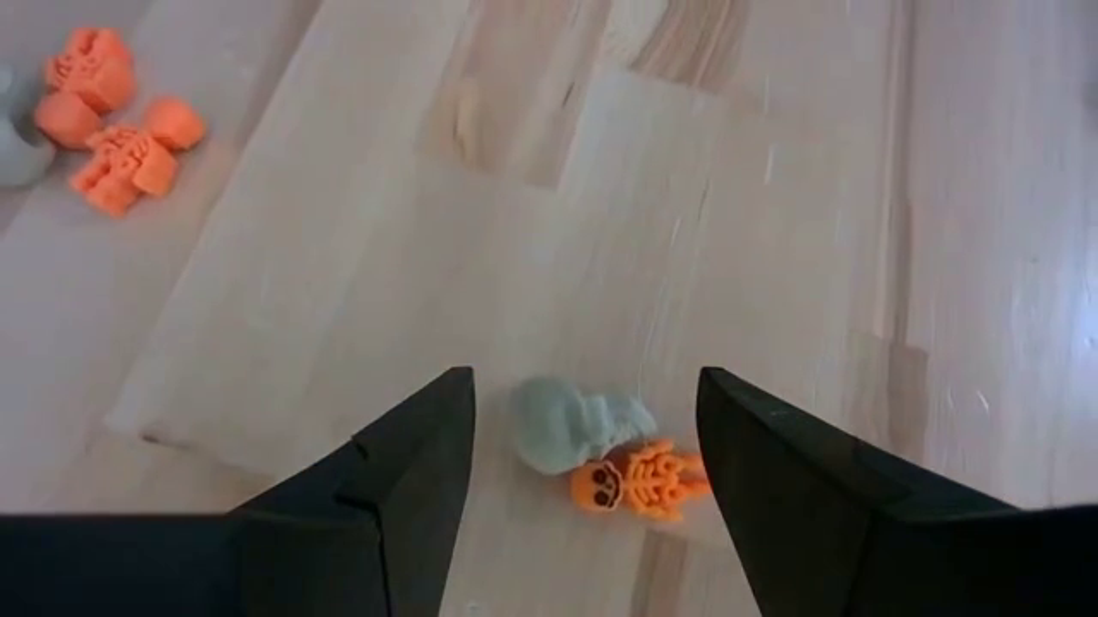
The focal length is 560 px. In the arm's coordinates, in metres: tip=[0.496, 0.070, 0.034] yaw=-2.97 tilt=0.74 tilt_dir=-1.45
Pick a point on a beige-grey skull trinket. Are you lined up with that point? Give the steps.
Beige-grey skull trinket: at (575, 425)
Where the gripper would land if lowered vertically: (589, 414)
Offset right in the image ≈ -0.003 m
Offset up in the image ≈ -0.002 m
Image right, in the arm's axes = (cos(yaw), sin(yaw)) = (cos(-2.97), sin(-2.97)) = (-0.985, -0.171)
Image up, in the arm's axes = (-sin(yaw), cos(yaw)) = (0.171, -0.985)
Move = offset right × image right + offset up × image up = -0.003 × (-0.985, -0.171) + (-0.002) × (0.171, -0.985) = (0.003, 0.002) m
Goal = tip + move = (0.496, 0.070) + (0.003, 0.002) = (0.499, 0.072) m
Distance to move = √(0.003² + 0.002²) = 0.004 m
Lined up (within 0.02 m)? 0.004 < 0.02, so yes
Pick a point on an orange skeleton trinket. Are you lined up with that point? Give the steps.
Orange skeleton trinket: at (644, 480)
Where the gripper would land if lowered vertically: (589, 414)
Offset right in the image ≈ 0.013 m
Offset up in the image ≈ -0.013 m
Image right, in the arm's axes = (cos(yaw), sin(yaw)) = (cos(-2.97), sin(-2.97)) = (-0.985, -0.171)
Image up, in the arm's axes = (-sin(yaw), cos(yaw)) = (0.171, -0.985)
Move = offset right × image right + offset up × image up = 0.013 × (-0.985, -0.171) + (-0.013) × (0.171, -0.985) = (-0.015, 0.011) m
Goal = tip + move = (0.496, 0.070) + (-0.015, 0.011) = (0.481, 0.081) m
Distance to move = √((-0.015)² + 0.011²) = 0.019 m
Lined up (within 0.02 m)? 0.019 < 0.02, so yes
